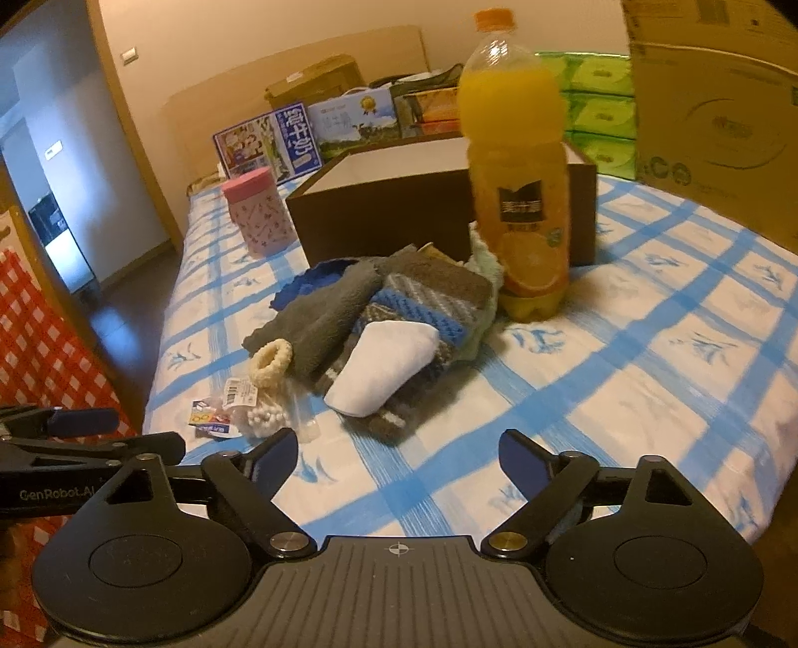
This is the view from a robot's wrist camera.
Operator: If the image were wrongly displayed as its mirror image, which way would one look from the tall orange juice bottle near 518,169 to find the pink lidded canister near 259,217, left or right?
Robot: right
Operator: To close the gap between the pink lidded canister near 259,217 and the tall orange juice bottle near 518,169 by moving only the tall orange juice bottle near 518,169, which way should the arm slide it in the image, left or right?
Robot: left
